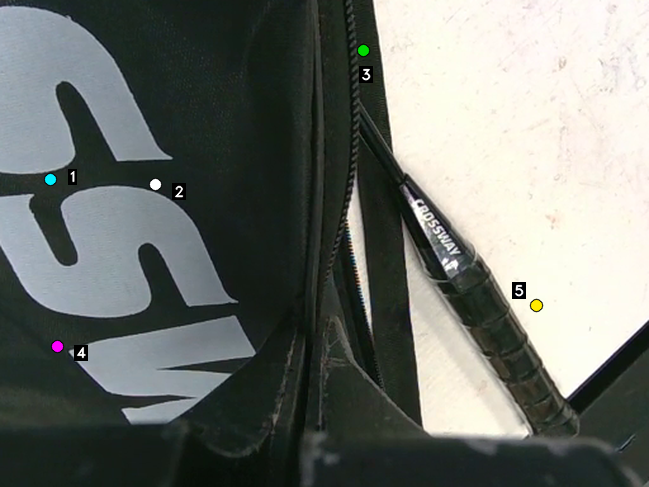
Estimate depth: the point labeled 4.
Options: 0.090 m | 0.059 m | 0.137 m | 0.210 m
0.210 m
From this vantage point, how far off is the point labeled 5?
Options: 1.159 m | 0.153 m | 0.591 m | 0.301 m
0.301 m
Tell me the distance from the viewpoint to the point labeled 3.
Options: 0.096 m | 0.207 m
0.207 m
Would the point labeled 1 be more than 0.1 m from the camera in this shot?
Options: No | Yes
Yes
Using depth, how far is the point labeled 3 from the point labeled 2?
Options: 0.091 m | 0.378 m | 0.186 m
0.091 m
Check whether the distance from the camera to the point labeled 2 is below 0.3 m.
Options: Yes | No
Yes
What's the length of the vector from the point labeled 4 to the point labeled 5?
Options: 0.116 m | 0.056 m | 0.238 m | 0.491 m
0.238 m
